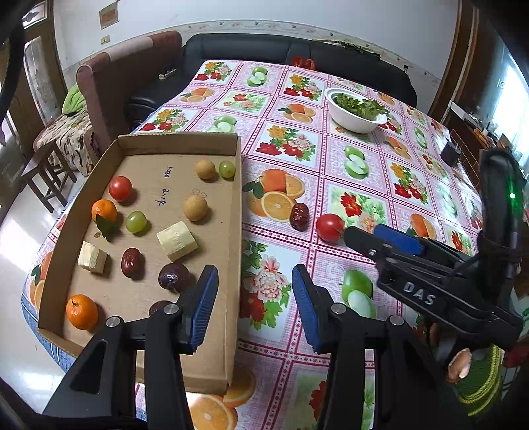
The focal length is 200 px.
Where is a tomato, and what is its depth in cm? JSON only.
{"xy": [329, 224], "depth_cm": 20.9}
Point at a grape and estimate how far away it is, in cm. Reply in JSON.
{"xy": [136, 221], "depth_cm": 19.5}
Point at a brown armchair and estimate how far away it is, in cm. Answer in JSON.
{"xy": [129, 64], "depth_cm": 85.8}
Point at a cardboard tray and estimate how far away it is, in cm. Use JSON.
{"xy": [140, 157], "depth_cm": 28.3}
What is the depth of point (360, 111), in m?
0.35
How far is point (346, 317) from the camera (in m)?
0.07
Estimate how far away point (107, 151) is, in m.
0.24
